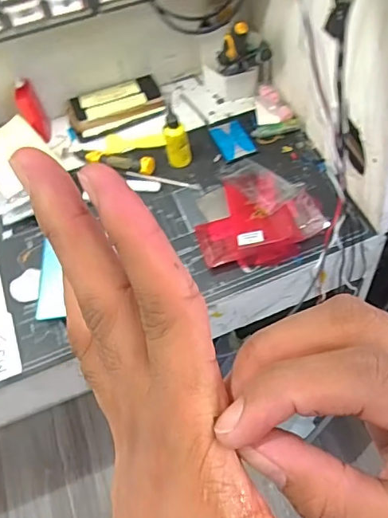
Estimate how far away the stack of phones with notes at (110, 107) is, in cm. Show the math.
Opposite edges: (69, 123), (161, 92)
Physical size ≈ 17.2 cm
Apparent size = √((161 - 69)² + (123 - 92)²) = 97 px
Focal length ≈ 490 px
Distance from the camera = focal length · physical size / apparent size = 490 · 17.2 / 97 = 86.9 cm
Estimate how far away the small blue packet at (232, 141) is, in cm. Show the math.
Opposite edges: (224, 123), (241, 158)
Physical size ≈ 6.5 cm
Apparent size = √((241 - 224)² + (158 - 123)²) = 39 px
Distance from the camera = focal length · physical size / apparent size = 490 · 6.5 / 39 = 81.7 cm
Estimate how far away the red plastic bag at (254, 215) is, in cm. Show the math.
Opposite edges: (195, 227), (328, 227)
Physical size ≈ 20.6 cm
Apparent size = 328 - 195 = 133 px
Distance from the camera = focal length · physical size / apparent size = 490 · 20.6 / 133 = 75.9 cm
